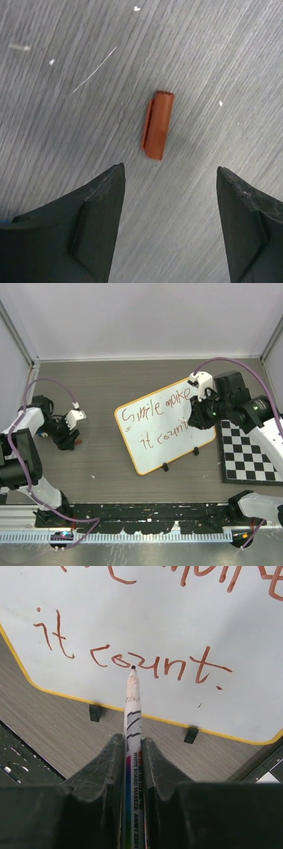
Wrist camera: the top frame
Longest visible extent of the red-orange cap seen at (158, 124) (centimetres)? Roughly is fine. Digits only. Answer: 4
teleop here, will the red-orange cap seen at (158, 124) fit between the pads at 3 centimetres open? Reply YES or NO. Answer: YES
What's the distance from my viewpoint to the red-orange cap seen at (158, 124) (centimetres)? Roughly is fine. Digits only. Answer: 16
